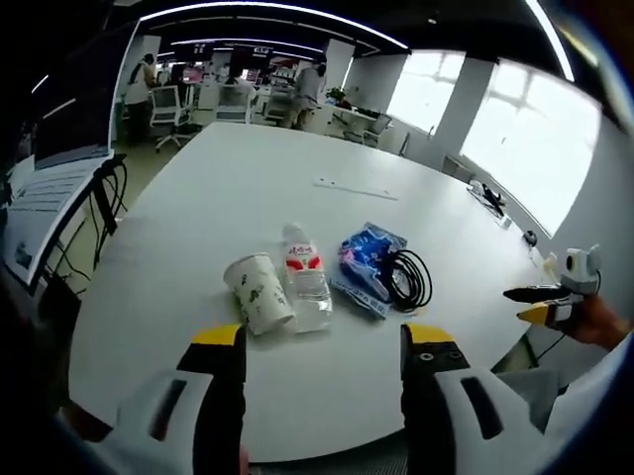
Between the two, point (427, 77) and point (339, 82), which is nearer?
point (427, 77)

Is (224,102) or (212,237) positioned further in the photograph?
(224,102)

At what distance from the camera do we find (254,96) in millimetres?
2094

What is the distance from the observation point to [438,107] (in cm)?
266.7

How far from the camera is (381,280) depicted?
12.56 inches

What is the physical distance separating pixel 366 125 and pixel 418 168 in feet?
8.46

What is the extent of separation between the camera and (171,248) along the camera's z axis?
11.07 inches

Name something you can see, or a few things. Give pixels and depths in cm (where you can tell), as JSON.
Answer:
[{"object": "blue packet", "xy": [365, 259], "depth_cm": 34.2}, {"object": "clear water bottle", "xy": [305, 277]}, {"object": "thin flat strip", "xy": [355, 188], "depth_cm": 62.3}, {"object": "paper cup", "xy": [258, 292], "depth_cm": 21.6}, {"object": "wide white table", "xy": [198, 198], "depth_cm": 39.3}, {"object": "coiled black cable", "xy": [408, 279]}]

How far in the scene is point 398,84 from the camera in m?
3.53

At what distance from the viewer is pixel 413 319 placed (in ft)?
1.03

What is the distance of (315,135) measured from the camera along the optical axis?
100.9cm

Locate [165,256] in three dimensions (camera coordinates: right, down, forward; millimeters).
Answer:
(-254, 34, 266)

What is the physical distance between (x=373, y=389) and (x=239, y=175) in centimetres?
54.2

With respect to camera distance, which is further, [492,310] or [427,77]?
[427,77]

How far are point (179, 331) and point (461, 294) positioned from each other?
535mm

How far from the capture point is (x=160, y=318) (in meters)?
0.20

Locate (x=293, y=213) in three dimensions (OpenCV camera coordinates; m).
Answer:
(-0.063, -0.048, 0.444)

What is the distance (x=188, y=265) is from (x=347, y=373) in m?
0.28
